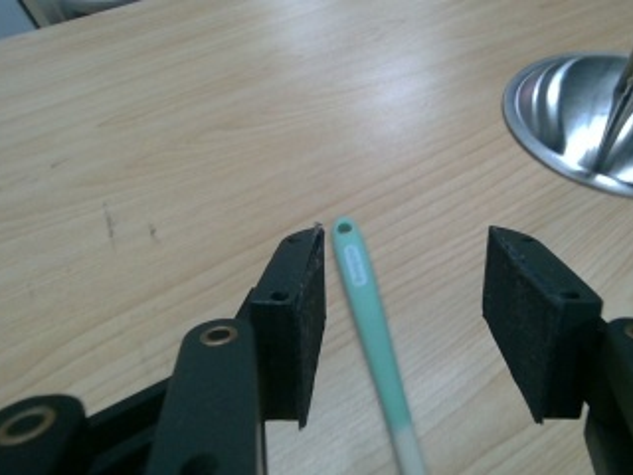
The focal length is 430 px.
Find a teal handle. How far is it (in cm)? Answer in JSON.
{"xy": [366, 297], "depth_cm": 19.5}
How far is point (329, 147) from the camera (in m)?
0.267
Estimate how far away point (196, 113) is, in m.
0.295
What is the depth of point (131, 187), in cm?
25.4
